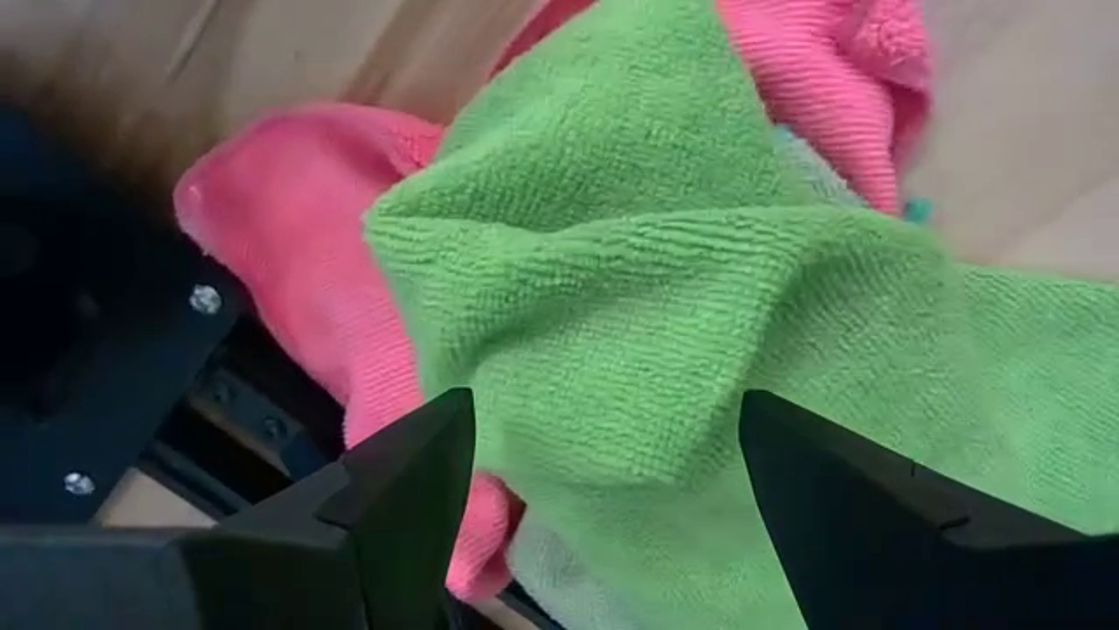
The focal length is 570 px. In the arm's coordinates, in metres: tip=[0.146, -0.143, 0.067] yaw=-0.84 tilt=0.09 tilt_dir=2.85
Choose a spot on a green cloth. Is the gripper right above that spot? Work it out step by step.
Green cloth: pixel (635, 279)
Where the gripper would land: (615, 405)
Offset right in the image: about 0.004 m
Offset up in the image: about 0.024 m
Image right, in the arm's axes = (cos(yaw), sin(yaw)) = (cos(-0.84), sin(-0.84)) = (0.667, -0.745)
Image up, in the arm's axes = (-sin(yaw), cos(yaw)) = (0.745, 0.667)
Move = offset right * image right + offset up * image up = 0.004 * (0.667, -0.745) + 0.024 * (0.745, 0.667) = (0.021, 0.013) m
Target = tip + move = (0.146, -0.143) + (0.021, 0.013) = (0.167, -0.130) m
Length of the move = sqrt(0.021^2 + 0.013^2) = 0.025 m
Lined up (within 0.02 m)? 0.025 >= 0.02, so no
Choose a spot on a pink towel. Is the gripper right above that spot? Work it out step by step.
Pink towel: pixel (833, 53)
Where the gripper would land: (615, 405)
Offset right in the image: about 0.052 m
Offset up in the image: about 0.067 m
Image right, in the arm's axes = (cos(yaw), sin(yaw)) = (cos(-0.84), sin(-0.84)) = (0.667, -0.745)
Image up, in the arm's axes = (-sin(yaw), cos(yaw)) = (0.745, 0.667)
Move = offset right * image right + offset up * image up = 0.052 * (0.667, -0.745) + 0.067 * (0.745, 0.667) = (0.085, 0.006) m
Target = tip + move = (0.146, -0.143) + (0.085, 0.006) = (0.231, -0.137) m
Length of the move = sqrt(0.085^2 + 0.006^2) = 0.085 m
Lined up (within 0.02 m)? 0.085 >= 0.02, so no
